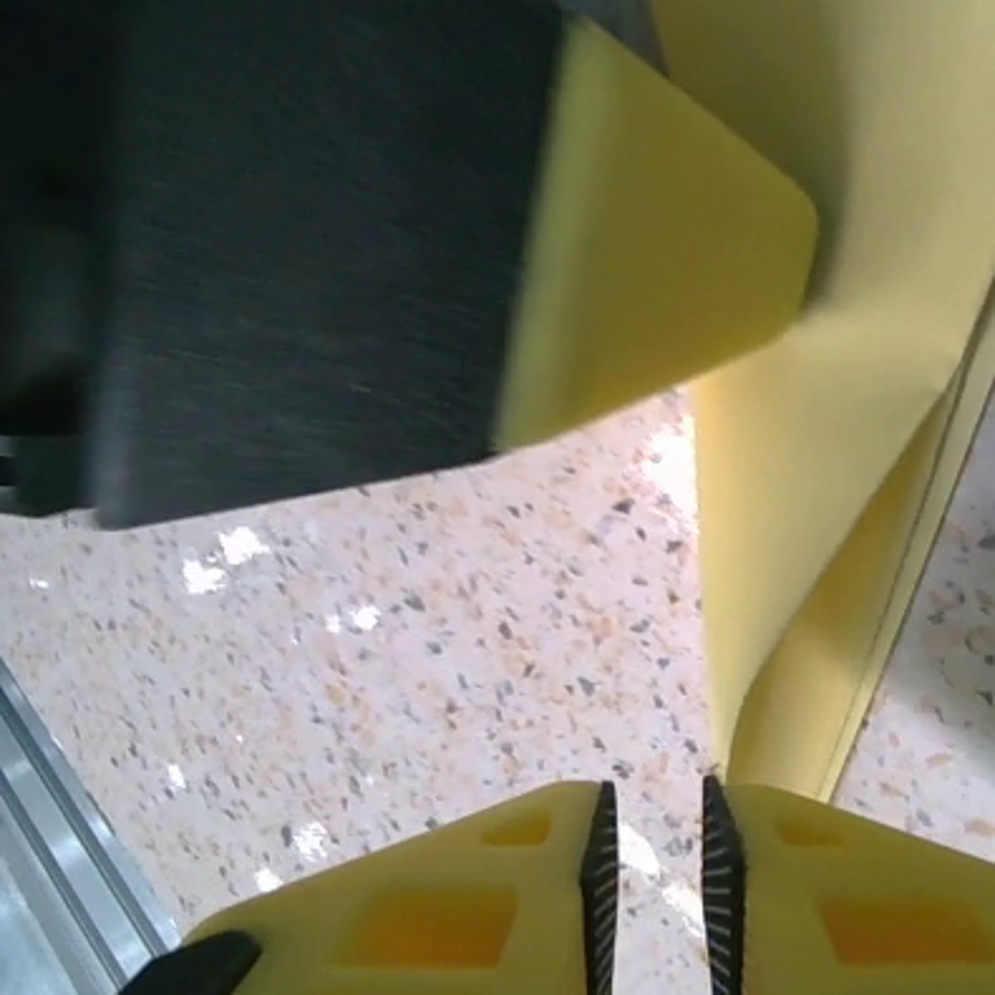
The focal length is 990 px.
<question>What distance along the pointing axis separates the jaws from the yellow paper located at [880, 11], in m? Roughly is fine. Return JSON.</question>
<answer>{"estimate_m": 0.04}</answer>
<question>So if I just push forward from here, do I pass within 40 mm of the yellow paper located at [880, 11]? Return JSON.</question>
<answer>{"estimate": false}</answer>
